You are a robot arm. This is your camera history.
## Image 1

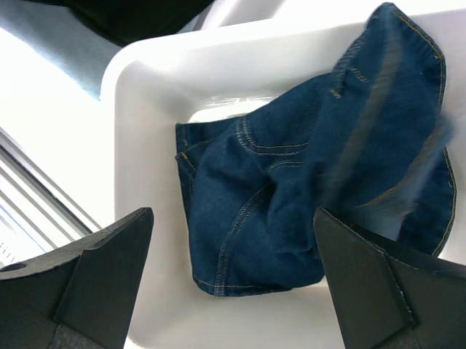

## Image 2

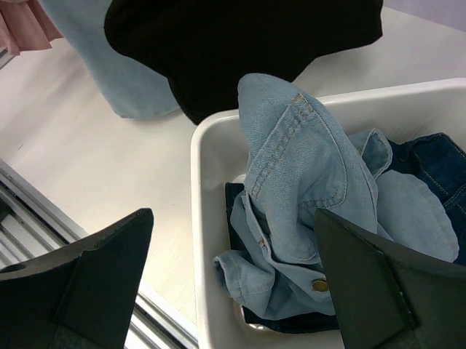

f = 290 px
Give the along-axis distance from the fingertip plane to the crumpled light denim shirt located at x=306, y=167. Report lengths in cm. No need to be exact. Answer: 8
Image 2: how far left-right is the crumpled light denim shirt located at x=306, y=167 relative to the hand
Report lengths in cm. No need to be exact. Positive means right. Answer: 6
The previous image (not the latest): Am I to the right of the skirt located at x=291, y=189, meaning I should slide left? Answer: nope
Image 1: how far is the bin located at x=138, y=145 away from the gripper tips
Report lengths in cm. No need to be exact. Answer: 17
